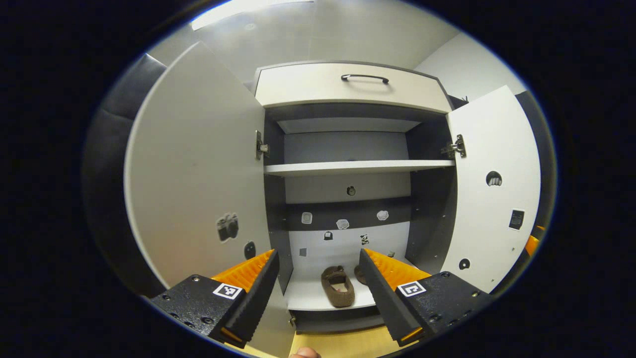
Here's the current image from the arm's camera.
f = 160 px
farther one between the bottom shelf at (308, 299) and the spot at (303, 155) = the spot at (303, 155)
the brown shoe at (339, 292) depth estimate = 14 inches
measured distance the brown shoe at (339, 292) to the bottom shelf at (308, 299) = 5 inches
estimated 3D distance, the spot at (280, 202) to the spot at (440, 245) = 22 inches
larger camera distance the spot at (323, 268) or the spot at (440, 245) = the spot at (323, 268)
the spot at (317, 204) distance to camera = 23 inches
